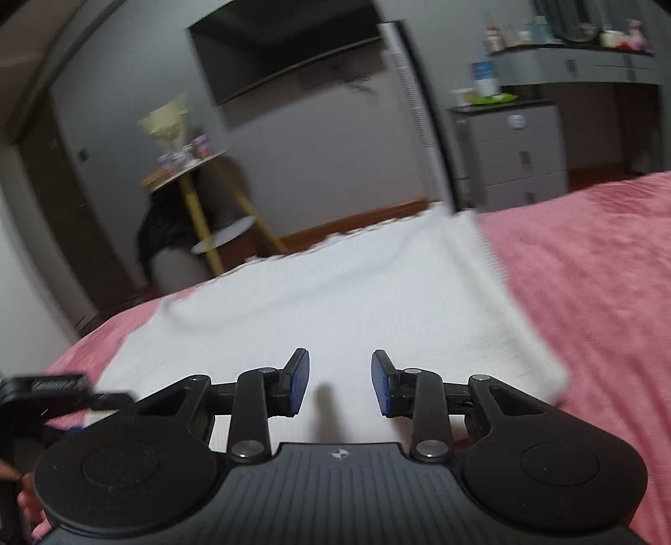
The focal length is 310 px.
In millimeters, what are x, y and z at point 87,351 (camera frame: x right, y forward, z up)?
(-439, 403, -117)

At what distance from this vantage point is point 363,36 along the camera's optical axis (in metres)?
1.121

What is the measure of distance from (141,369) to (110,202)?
93.35 inches

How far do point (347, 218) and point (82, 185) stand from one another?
217.5 centimetres

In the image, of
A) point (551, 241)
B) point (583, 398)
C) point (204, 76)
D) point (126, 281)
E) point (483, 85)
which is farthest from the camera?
point (126, 281)

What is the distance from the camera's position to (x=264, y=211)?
1806 mm

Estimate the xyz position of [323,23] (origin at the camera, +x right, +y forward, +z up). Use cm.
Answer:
(-7.5, 110.1, 123.1)

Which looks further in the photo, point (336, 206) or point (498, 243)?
point (336, 206)

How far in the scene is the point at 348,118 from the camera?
1.465m

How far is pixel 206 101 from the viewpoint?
4.772 feet

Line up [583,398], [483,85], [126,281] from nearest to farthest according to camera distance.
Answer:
[583,398], [483,85], [126,281]

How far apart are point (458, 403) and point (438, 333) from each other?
104 mm

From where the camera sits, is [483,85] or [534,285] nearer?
[534,285]

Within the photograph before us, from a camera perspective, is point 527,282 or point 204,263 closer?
point 527,282

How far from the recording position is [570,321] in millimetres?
162

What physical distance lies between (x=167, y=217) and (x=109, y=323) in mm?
1324

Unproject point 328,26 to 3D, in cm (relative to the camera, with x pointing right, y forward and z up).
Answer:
(-5.1, 110.7, 121.3)

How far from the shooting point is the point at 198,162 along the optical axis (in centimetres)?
131.6

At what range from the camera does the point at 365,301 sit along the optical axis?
245 millimetres

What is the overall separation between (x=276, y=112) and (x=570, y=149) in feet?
5.348

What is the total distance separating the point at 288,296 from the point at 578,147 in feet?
5.973

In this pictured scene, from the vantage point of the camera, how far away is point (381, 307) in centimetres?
22.9

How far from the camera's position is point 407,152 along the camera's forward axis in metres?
1.523
